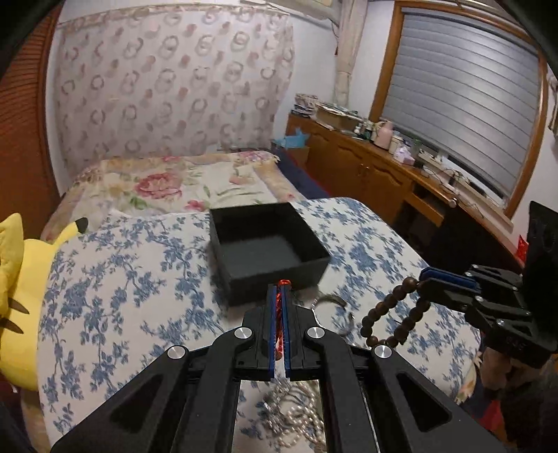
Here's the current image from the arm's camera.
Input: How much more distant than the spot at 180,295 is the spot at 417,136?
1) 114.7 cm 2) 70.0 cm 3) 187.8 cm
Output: 1
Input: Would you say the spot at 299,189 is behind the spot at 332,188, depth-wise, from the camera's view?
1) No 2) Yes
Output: 1
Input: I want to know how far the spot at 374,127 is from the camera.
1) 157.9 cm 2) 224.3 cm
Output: 1
